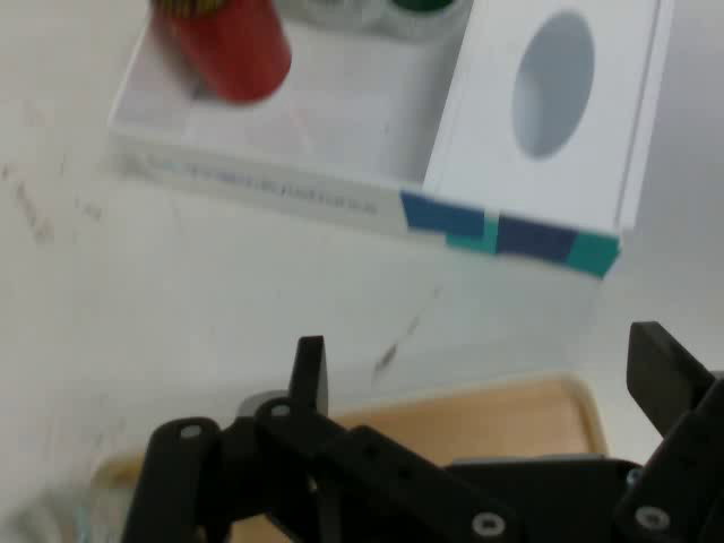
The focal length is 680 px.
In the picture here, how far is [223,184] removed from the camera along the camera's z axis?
0.46 meters

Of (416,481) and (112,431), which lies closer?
(416,481)

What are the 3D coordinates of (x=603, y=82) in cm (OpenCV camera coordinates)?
(13.5, -10.6, 38.7)

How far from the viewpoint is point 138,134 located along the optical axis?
0.42 metres

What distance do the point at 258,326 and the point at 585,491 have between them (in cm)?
36.5

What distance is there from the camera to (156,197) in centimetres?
49.7

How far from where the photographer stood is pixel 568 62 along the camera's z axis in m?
0.39

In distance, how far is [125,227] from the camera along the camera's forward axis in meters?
0.49

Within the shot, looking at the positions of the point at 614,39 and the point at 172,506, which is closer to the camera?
the point at 172,506

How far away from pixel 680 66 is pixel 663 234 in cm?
12.4

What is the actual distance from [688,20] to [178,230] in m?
0.39

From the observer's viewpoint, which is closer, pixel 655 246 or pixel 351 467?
pixel 351 467

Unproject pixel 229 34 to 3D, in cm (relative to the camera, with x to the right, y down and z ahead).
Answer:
(-8.0, -14.1, 41.1)

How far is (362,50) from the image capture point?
506 mm

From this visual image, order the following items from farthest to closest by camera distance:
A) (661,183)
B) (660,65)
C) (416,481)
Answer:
(661,183) > (660,65) > (416,481)

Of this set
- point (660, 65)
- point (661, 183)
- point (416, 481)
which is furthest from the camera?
point (661, 183)

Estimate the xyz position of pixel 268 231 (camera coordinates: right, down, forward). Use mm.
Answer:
(-66, -28, 477)

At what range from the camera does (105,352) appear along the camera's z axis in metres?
0.47

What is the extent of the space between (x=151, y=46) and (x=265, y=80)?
0.281ft

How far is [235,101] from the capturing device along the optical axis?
49.7 centimetres

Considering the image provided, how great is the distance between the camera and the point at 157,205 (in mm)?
495

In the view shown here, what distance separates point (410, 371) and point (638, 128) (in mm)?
195

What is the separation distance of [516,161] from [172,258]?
0.809 feet
